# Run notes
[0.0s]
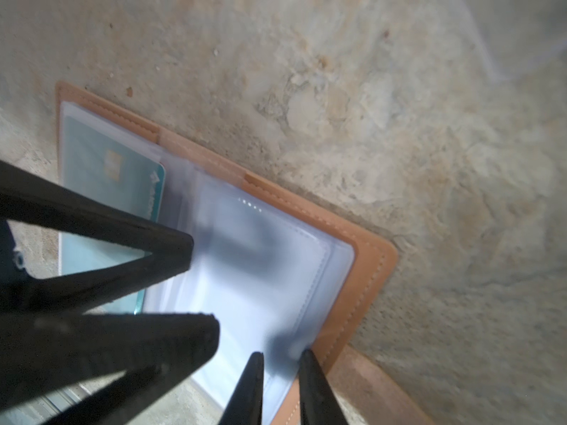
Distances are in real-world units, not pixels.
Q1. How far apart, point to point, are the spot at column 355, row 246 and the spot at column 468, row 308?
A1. 3.7 cm

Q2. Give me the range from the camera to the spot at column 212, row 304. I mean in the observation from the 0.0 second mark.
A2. 10.9 cm

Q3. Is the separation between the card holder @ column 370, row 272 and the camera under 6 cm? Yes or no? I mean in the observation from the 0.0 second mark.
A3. no

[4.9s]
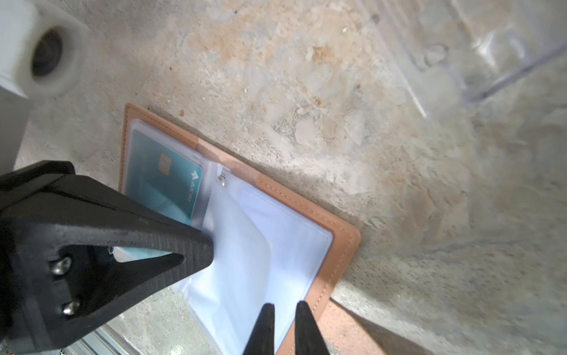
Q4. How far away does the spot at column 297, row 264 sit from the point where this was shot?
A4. 12.2 cm

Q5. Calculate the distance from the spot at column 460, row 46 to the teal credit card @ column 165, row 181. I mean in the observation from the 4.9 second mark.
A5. 16.5 cm

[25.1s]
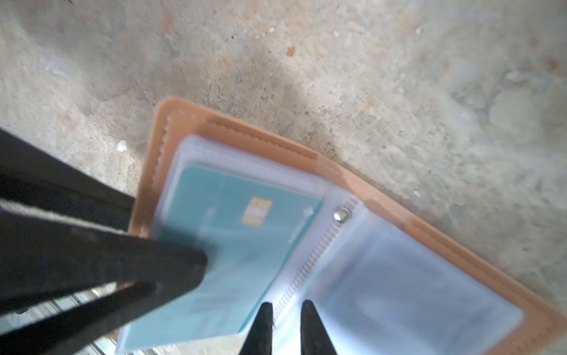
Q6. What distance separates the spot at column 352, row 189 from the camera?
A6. 9.3 cm

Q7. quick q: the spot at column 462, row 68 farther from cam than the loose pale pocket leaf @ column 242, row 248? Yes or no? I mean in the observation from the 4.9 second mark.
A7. no

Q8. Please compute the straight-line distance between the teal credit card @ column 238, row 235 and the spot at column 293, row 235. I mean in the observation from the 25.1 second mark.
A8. 2.3 cm

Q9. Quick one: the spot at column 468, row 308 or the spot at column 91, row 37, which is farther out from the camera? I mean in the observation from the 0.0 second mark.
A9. the spot at column 91, row 37

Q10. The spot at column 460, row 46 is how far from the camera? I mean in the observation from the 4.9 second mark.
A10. 8.3 cm

